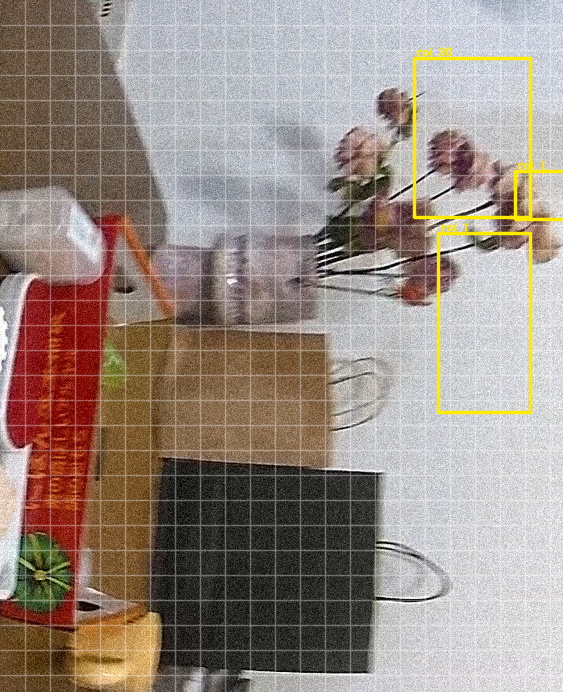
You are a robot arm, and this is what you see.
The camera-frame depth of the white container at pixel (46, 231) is 385 mm.
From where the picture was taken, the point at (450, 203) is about 1037 mm away.
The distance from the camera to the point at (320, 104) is 1148 mm.
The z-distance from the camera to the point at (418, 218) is 778 mm.
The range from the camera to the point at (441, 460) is 875 mm.
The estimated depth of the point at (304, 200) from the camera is 1058 mm.
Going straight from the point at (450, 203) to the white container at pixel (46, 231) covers 813 mm.
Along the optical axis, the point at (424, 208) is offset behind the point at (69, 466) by 362 mm.
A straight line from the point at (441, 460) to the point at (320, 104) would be 700 mm long.
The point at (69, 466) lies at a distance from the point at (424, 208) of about 562 mm.
